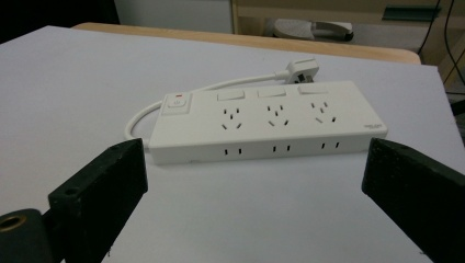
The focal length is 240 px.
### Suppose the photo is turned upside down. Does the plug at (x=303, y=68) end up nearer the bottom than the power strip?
yes

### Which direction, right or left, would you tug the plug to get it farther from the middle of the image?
right

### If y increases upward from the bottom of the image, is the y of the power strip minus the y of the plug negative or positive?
negative

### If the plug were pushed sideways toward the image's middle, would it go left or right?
left

